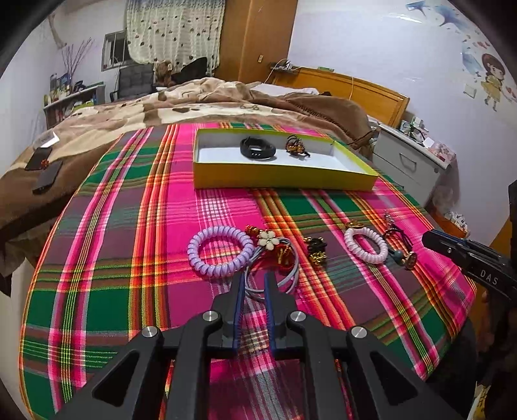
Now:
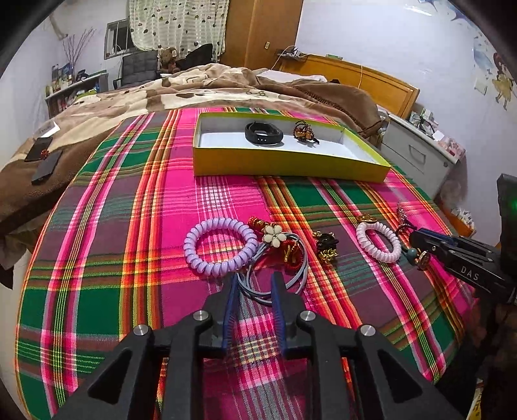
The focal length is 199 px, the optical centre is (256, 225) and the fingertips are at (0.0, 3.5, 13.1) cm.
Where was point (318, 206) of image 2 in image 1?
[308, 215]
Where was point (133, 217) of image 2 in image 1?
[139, 225]
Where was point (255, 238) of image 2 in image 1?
[251, 243]
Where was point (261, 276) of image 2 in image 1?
[257, 276]
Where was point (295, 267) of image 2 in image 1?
[288, 268]
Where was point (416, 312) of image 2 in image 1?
[404, 307]
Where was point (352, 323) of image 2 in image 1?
[342, 318]
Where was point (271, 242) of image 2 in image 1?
[265, 245]
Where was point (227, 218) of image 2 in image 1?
[226, 227]
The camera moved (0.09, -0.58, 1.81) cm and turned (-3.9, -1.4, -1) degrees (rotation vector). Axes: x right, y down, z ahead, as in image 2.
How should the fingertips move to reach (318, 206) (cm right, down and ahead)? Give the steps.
Match in image 1: (308, 215)
Lens distortion: small
Corrected for the turn = (308, 215) rotated by (3.9, 1.4, 1) degrees = (314, 202)
Disparity in x = 314 - 318 = -4 px, too small to triangulate
Depth by eye: about 19.9 cm
Right of the camera: about 6.5 cm
Down from the camera: about -2.0 cm
Offset = (right, down, depth) - fingertips = (6.5, -2.0, 19.9) - (0.0, 3.5, 13.1) = (6.5, -5.5, 6.8) cm
Between the fingers? no
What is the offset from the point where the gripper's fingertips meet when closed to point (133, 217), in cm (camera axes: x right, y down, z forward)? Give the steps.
Match in image 1: (139, 225)
Lens distortion: too large to triangulate
Depth by eye: about 15.3 cm
Right of the camera: about -11.0 cm
Down from the camera: about -0.8 cm
Offset = (right, down, depth) - fingertips = (-11.0, -0.8, 15.3) - (0.0, 3.5, 13.1) = (-11.0, -4.3, 2.2) cm
Between the fingers? no
